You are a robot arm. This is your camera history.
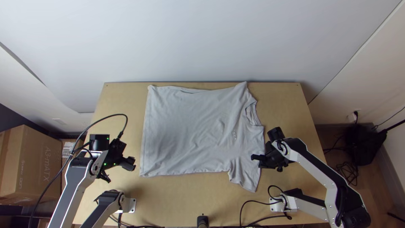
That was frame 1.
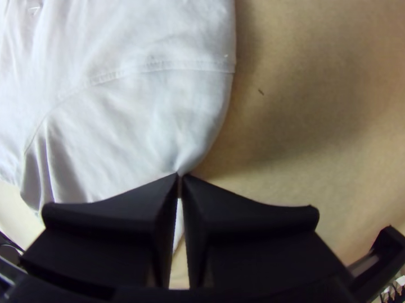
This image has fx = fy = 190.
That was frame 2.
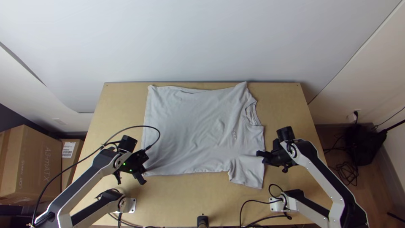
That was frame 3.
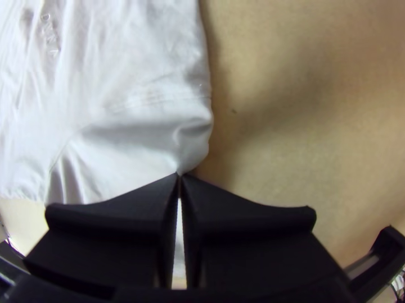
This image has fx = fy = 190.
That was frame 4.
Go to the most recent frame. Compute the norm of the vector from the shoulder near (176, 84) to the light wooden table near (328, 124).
~4.4 inches

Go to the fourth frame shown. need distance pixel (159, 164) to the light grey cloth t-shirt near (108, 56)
~3.8 inches

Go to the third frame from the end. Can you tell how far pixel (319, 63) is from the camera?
~3.2 inches

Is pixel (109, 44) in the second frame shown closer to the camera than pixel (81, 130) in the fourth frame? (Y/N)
Y

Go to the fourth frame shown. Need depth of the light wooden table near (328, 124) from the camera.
~4.6 inches

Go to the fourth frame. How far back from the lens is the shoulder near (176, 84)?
~4.7 inches

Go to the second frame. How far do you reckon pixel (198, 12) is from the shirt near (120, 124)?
~3.0 inches

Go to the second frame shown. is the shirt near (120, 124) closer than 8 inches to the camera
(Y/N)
Y

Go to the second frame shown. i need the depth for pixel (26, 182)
~5.2 inches

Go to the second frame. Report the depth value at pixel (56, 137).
~4.6 inches

